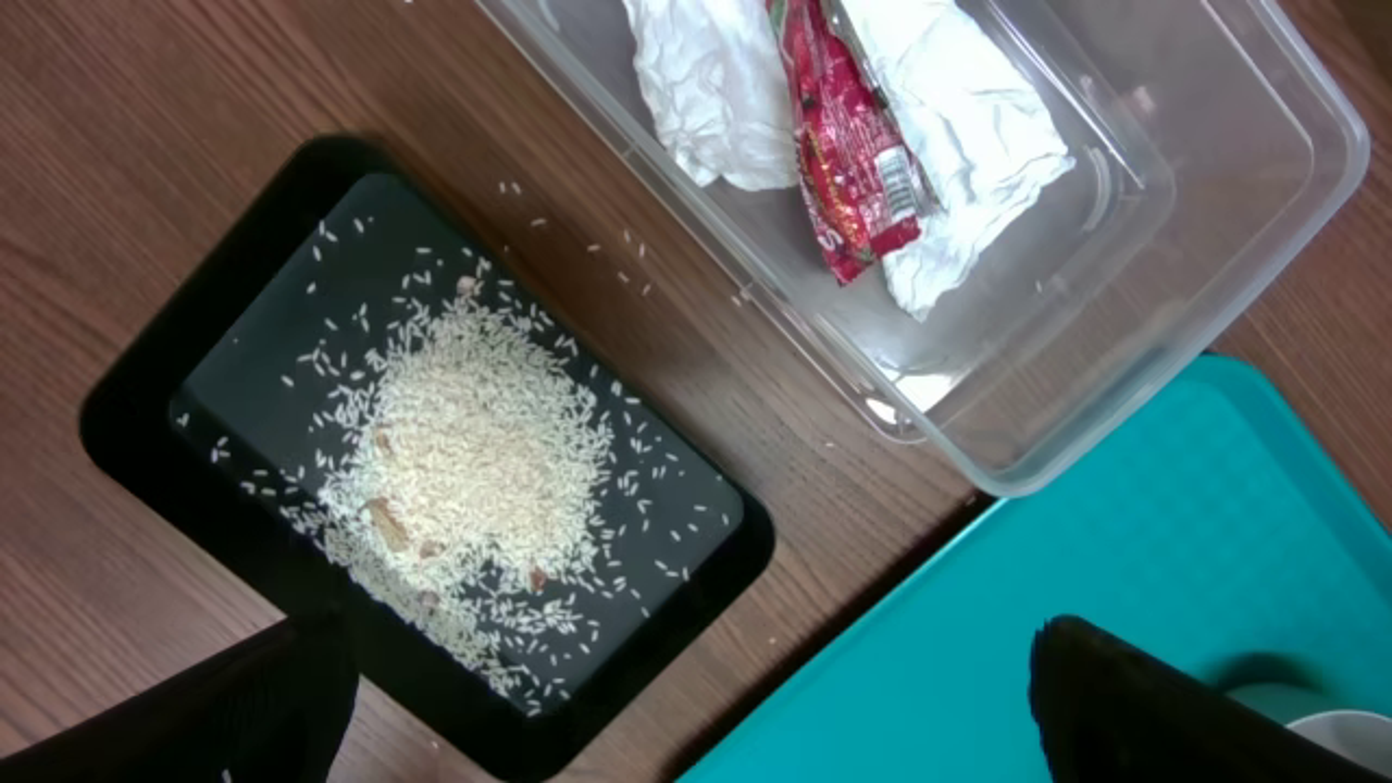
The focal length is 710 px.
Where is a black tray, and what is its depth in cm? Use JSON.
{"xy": [340, 227], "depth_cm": 33.1}
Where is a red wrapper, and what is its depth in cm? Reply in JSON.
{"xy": [862, 185], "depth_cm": 31.7}
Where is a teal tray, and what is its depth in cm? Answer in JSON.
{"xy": [1201, 540], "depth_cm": 38.3}
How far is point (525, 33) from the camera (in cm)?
32.6
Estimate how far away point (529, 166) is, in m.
0.336
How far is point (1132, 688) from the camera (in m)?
0.075
